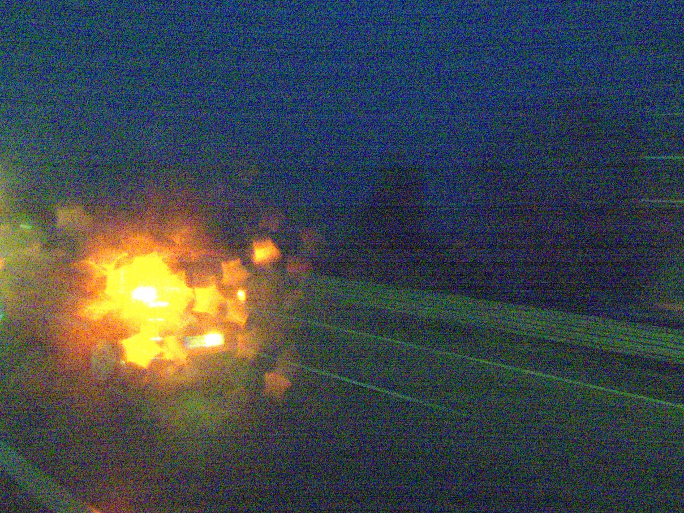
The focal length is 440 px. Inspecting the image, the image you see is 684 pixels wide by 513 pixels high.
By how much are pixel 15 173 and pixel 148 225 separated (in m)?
11.6

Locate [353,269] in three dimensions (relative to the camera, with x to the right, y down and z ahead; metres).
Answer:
(0.64, 0.71, 24.72)

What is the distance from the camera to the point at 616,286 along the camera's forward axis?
27.5 metres

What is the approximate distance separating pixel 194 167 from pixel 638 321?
30020 mm

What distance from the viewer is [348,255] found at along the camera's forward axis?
91.4 feet

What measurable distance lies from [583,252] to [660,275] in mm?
15243

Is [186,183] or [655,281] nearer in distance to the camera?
[655,281]

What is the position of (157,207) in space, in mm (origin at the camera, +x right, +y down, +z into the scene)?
(-13893, -3565, 33789)

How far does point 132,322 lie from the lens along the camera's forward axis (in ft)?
13.5

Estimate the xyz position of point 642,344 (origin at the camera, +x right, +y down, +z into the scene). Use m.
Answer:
(6.93, 1.94, 9.92)

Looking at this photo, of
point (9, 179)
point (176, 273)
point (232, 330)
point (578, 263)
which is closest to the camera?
point (232, 330)

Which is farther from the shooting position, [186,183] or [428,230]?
[186,183]

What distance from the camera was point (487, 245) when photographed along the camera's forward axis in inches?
1040

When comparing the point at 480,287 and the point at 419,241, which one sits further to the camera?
the point at 419,241

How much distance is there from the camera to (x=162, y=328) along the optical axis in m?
3.90

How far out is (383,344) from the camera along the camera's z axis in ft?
31.9

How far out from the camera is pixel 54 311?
16.0 feet

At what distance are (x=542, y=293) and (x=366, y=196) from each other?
21.7 meters

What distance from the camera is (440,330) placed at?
1259 cm

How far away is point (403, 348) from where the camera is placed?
9195mm

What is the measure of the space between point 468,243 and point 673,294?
19370 millimetres

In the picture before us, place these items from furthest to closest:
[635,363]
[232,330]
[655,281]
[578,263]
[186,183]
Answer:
[186,183], [578,263], [655,281], [635,363], [232,330]

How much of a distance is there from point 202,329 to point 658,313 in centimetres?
1255
